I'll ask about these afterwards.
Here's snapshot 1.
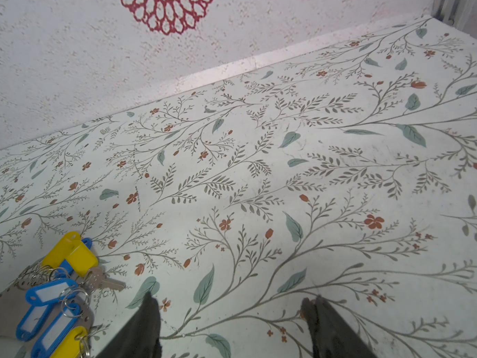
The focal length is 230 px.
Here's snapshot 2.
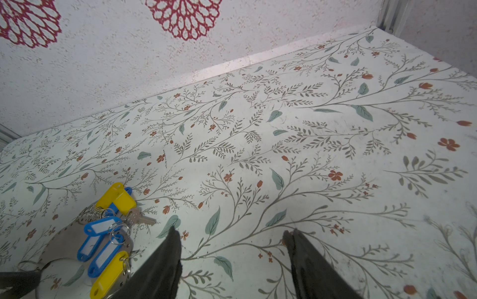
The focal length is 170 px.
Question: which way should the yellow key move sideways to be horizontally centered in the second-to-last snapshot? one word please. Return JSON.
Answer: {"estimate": "right"}

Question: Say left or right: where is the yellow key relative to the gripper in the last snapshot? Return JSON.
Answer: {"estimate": "left"}

